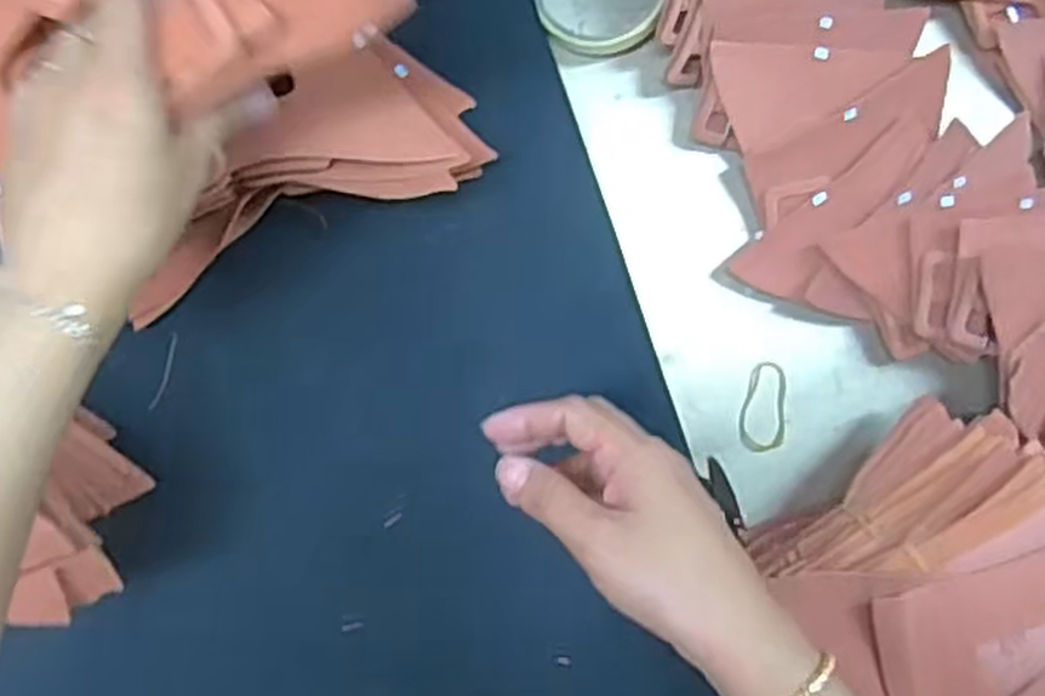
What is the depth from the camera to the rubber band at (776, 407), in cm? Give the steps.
Opposite edges: (763, 361), (763, 454)
Actual size parallel to the image plane ≈ 5.8 cm
Size in the image = 454 − 361 = 93 px
Focal length ≈ 920 px
Distance = focal length × actual size / size in the image = 920 × 5.8 / 93 = 57.4 cm
